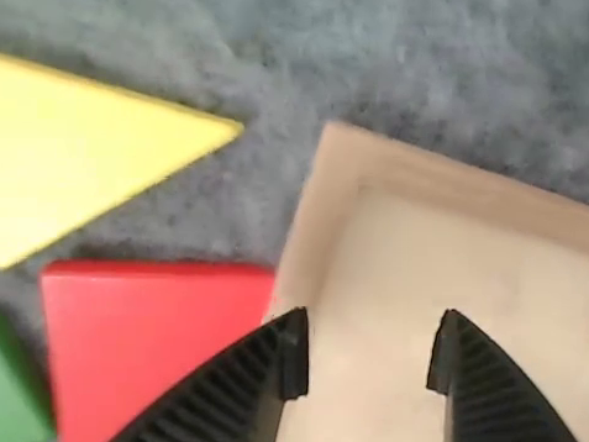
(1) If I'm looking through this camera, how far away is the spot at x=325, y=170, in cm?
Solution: about 13.1 cm
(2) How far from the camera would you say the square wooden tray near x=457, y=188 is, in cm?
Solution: about 13.0 cm
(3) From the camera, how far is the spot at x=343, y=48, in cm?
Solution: about 12.8 cm
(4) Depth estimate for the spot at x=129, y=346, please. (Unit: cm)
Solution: about 14.1 cm
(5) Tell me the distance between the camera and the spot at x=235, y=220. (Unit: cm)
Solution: about 14.1 cm
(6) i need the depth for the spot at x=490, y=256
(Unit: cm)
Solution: about 13.9 cm
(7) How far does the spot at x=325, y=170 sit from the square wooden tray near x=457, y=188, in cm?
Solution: about 3.1 cm
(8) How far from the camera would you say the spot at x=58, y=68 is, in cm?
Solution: about 13.3 cm
